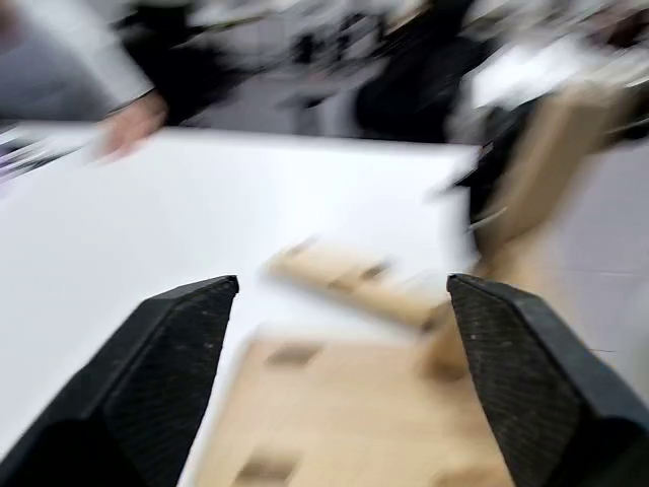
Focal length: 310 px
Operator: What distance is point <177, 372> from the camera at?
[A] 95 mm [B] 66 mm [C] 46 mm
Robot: [B] 66 mm
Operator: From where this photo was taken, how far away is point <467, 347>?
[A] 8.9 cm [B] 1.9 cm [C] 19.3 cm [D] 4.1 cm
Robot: [A] 8.9 cm
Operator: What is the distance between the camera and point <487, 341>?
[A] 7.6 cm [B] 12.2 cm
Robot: [A] 7.6 cm
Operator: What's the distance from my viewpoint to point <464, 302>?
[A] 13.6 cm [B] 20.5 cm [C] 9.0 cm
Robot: [C] 9.0 cm
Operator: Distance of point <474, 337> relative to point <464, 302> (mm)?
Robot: 10 mm.
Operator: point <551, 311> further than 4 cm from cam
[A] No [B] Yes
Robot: [B] Yes
